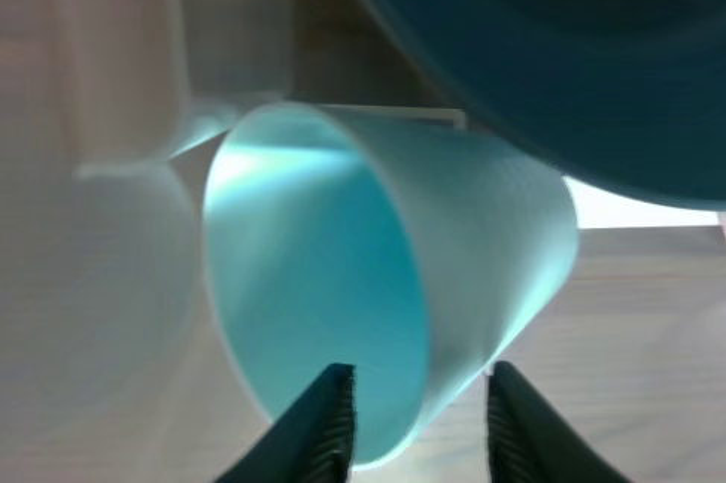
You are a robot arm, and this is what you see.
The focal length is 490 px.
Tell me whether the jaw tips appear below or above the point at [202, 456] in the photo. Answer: In the photo, the jaw tips are above the point at [202, 456].
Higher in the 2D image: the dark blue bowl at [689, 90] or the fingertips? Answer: The dark blue bowl at [689, 90] is higher in the 2D image.
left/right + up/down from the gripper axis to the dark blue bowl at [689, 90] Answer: Correction is 2.7 inches to the right and 1.9 inches up.
